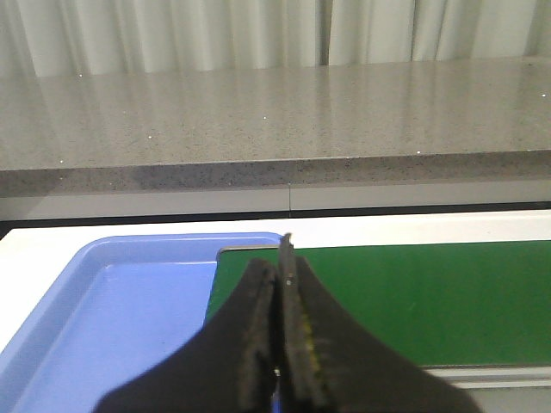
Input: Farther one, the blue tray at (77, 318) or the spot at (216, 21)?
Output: My answer is the spot at (216, 21).
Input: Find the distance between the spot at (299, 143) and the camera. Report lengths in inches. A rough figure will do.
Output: Somewhere near 25 in.
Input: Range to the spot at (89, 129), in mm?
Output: Somewhere near 734 mm.
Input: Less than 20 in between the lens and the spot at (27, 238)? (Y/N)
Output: N
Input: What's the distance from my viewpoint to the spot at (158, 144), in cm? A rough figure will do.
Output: Somewhere near 65 cm.
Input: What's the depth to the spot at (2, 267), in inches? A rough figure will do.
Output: The depth is 21 in.
